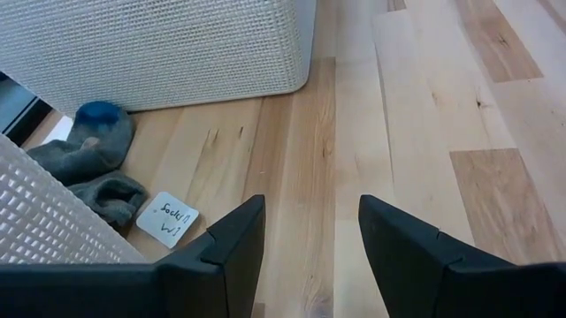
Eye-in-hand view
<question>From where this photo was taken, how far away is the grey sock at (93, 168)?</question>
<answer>Roughly 27.2 centimetres</answer>
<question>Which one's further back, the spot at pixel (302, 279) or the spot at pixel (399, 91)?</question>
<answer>The spot at pixel (399, 91)</answer>
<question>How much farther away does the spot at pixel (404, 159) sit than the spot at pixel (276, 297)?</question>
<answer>Roughly 4.0 centimetres</answer>
